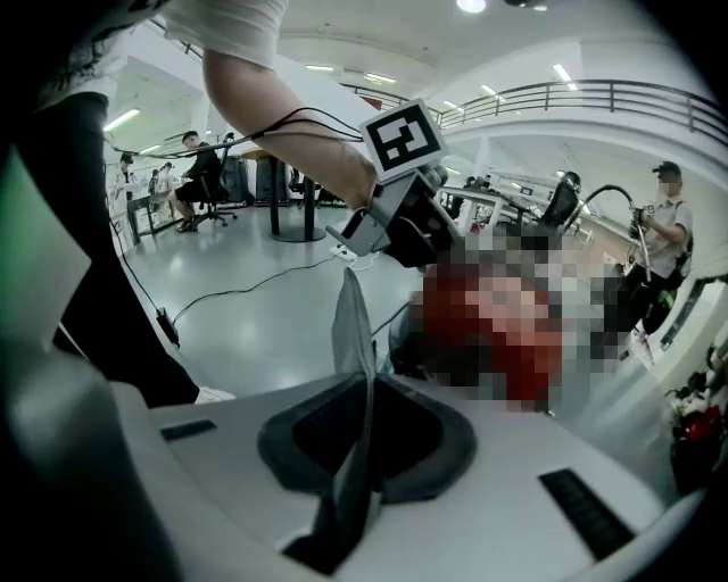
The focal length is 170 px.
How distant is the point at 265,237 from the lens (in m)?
1.479

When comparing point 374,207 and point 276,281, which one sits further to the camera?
point 276,281

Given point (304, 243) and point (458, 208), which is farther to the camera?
point (458, 208)

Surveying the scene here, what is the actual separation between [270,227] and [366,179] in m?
2.016

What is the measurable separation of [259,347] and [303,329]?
0.181 metres

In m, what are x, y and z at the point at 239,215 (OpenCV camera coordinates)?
(-2.045, -1.145, 2.154)

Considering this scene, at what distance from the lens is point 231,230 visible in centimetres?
158.7

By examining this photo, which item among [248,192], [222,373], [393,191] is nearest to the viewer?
[393,191]

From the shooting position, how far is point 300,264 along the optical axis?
43.71 inches

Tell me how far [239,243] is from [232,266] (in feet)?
1.593

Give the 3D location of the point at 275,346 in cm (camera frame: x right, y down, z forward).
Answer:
(-35.3, 21.2, 56.9)

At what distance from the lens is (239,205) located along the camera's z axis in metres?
2.634

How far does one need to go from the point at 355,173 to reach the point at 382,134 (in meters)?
0.056

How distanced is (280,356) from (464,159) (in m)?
7.682

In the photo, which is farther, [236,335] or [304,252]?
[304,252]

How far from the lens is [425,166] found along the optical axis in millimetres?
139

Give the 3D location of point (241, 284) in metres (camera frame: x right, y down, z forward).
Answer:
(-0.726, -0.024, 0.827)

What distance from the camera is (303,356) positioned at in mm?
558

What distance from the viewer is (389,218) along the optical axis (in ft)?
0.510

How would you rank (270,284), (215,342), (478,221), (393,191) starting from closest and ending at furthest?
(393,191)
(215,342)
(270,284)
(478,221)

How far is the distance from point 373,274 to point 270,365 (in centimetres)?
81.0

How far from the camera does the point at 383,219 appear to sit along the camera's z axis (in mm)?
162

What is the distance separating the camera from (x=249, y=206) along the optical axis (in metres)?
2.805
